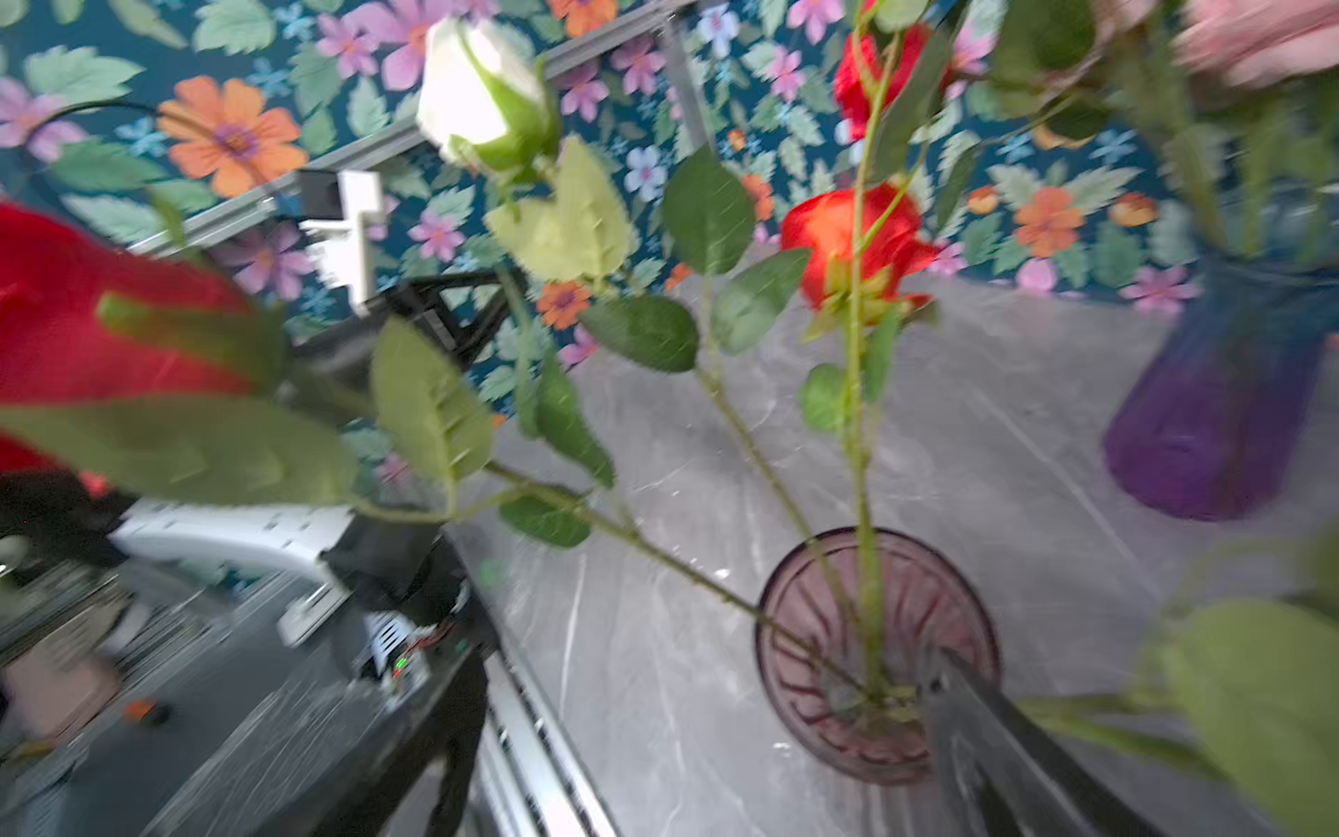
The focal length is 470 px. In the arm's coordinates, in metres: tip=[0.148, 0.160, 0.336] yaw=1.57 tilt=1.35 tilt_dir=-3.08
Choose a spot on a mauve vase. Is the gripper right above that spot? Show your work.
Mauve vase: pixel (932, 605)
Where the gripper would land: below the picture
Gap right in the picture ≈ 0.072 m
Gap up in the picture ≈ 0.066 m
Picture right, in the arm's axes = (cos(yaw), sin(yaw)) = (cos(1.57), sin(1.57)) = (0.001, 1.000)
Picture up, in the arm's axes = (-sin(yaw), cos(yaw)) = (-1.000, 0.001)
Move = gap right · picture right + gap up · picture up = 0.072 · (0.001, 1.000) + 0.066 · (-1.000, 0.001) = (-0.066, 0.072) m
Goal = tip + move = (0.148, 0.160) + (-0.066, 0.072) = (0.082, 0.232) m
Distance to move = √((-0.066)² + 0.072²) = 0.098 m
Lined up (within 0.02 m)? 0.098 ≥ 0.02, so no
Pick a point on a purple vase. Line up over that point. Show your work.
Purple vase: pixel (1201, 434)
Where the gripper would land: below the picture
Gap right in the picture ≈ 0.309 m
Gap up in the picture ≈ 0.200 m
Picture right, in the arm's axes = (cos(yaw), sin(yaw)) = (cos(1.57), sin(1.57)) = (0.001, 1.000)
Picture up, in the arm's axes = (-sin(yaw), cos(yaw)) = (-1.000, 0.001)
Move = gap right · picture right + gap up · picture up = 0.309 · (0.001, 1.000) + 0.200 · (-1.000, 0.001) = (-0.200, 0.309) m
Goal = tip + move = (0.148, 0.160) + (-0.200, 0.309) = (-0.052, 0.469) m
Distance to move = √((-0.200)² + 0.309²) = 0.368 m
Lined up already (within 0.02 m)? 0.368 ≥ 0.02, so no
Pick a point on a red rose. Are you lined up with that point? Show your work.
Red rose: pixel (816, 224)
Where the gripper would land: below the picture
Gap right in the picture ≈ 0.061 m
Gap up in the picture ≈ 0.181 m
Picture right, in the arm's axes = (cos(yaw), sin(yaw)) = (cos(1.57), sin(1.57)) = (0.001, 1.000)
Picture up, in the arm's axes = (-sin(yaw), cos(yaw)) = (-1.000, 0.001)
Move = gap right · picture right + gap up · picture up = 0.061 · (0.001, 1.000) + 0.181 · (-1.000, 0.001) = (-0.181, 0.061) m
Goal = tip + move = (0.148, 0.160) + (-0.181, 0.061) = (-0.033, 0.221) m
Distance to move = √((-0.181)² + 0.061²) = 0.191 m
Lined up (within 0.02 m)? 0.191 ≥ 0.02, so no
